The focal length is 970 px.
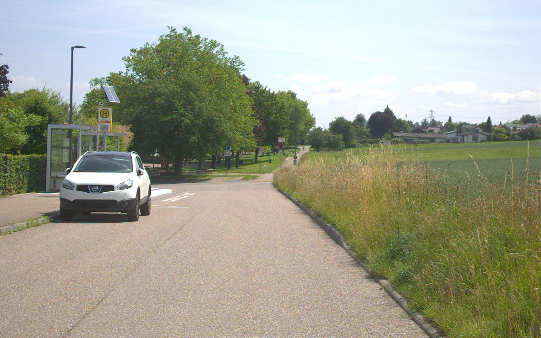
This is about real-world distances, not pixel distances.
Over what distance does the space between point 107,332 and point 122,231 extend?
1042cm

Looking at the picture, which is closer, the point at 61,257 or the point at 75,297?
the point at 75,297

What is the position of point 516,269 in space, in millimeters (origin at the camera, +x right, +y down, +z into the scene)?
(1967, 818, 7656)

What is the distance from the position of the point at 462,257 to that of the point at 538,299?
8.07ft

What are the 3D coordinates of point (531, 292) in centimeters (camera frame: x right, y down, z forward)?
(193, 93, 710)

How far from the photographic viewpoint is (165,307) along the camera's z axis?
31.3 feet

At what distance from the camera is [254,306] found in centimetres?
957

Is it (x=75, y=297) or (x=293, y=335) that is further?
(x=75, y=297)

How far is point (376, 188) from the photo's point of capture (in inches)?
632

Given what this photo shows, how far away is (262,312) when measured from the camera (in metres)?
9.16

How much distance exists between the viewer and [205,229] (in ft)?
64.7

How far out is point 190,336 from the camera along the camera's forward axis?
8.06m

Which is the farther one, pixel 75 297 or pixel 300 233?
pixel 300 233

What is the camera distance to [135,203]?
72.1 ft

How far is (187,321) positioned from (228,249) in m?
6.63

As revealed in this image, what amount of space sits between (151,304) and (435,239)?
2.94 metres

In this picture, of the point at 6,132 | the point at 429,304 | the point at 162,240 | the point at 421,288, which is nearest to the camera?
the point at 429,304

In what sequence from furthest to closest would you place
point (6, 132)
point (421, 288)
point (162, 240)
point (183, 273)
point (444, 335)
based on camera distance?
point (6, 132), point (162, 240), point (183, 273), point (421, 288), point (444, 335)

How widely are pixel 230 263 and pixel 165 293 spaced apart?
298cm

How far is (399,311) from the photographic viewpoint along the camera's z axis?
9.33 meters

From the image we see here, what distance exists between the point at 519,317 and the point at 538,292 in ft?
2.02

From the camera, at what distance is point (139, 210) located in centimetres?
2223

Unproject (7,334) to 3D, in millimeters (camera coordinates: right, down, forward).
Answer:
(-2181, 1401, 8050)
